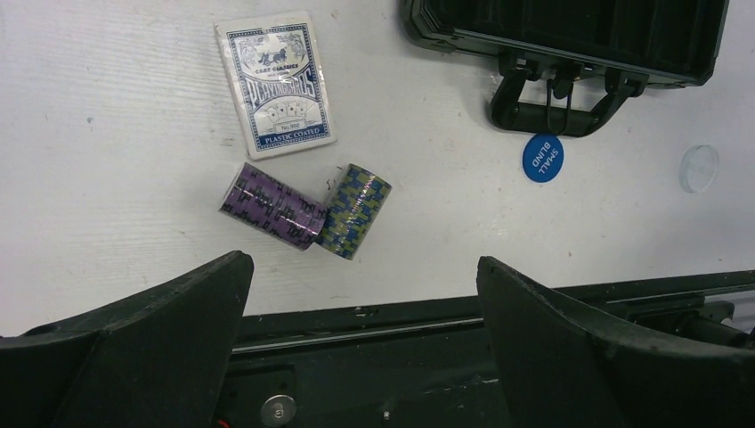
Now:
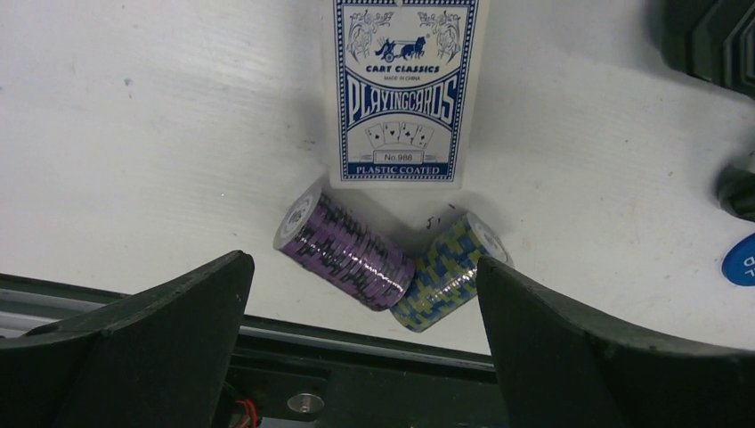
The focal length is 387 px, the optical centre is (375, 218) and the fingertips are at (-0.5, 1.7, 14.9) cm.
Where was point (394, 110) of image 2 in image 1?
[279, 94]
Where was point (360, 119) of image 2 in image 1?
[259, 105]
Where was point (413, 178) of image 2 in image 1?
[304, 139]
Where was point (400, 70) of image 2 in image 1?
[275, 69]
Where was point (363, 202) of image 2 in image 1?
[275, 166]
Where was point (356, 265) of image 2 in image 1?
[283, 203]
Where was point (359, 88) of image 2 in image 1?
[254, 85]
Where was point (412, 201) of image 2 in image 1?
[308, 158]
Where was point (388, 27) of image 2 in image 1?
[262, 46]
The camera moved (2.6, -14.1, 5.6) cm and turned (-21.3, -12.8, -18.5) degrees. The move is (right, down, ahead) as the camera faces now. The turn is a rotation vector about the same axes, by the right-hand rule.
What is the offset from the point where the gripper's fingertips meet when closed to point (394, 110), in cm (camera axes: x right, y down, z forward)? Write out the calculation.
Same point in image 1: (279, 94)
Lens distortion: small
Without the rotation = (279, 94) rotated by (21.3, 12.8, 18.5) degrees = (435, -106)
Shift in y = -106 − 110 = -216 px
Pixels from centre = -106 − 218 = -324 px
Depth = (focal length × move down − pixels from centre × move ahead) ÷ shift = (387 × (-14.1) − (-324) × 5.6) ÷ (-216) = (-5456.7 − (-1814.4)) ÷ (-216) = -3642.3 ÷ (-216) = 16.9 cm
Right of the camera = (x − centre x) × depth ÷ focal length = (394 − 375) × 16.9 ÷ 387 = 0.8 cm
Down from the camera = (y − centre y) × depth ÷ focal length = (110 − 218) × 16.9 ÷ 387 = -4.7 cm
From the fingertips = (right, down, depth) − fingertips = (0.8, -4.7, 16.9) − (-0.5, 1.7, 14.9) = (1.3, -6.4, 2.0) cm
Would the fingertips close on that exact spot? no
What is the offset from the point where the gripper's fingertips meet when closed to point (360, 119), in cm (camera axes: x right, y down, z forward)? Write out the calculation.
Same point in image 1: (259, 105)
Lens distortion: small
Without the rotation = (259, 105) rotated by (21.3, 12.8, 18.5) degrees = (408, -95)
Shift in y = -95 − 119 = -214 px
Pixels from centre = -95 − 218 = -313 px
Depth = (focal length × move down − pixels from centre × move ahead) ÷ shift = (387 × (-14.1) − (-313) × 5.6) ÷ (-214) = (-5456.7 − (-1752.8)) ÷ (-214) = -3703.9 ÷ (-214) = 17.3 cm
Right of the camera = (x − centre x) × depth ÷ focal length = (360 − 375) × 17.3 ÷ 387 = -0.7 cm
Down from the camera = (y − centre y) × depth ÷ focal length = (119 − 218) × 17.3 ÷ 387 = -4.4 cm
From the fingertips = (right, down, depth) − fingertips = (-0.7, -4.4, 17.3) − (-0.5, 1.7, 14.9) = (-0.2, -6.1, 2.4) cm
Would the fingertips close on that exact spot? no
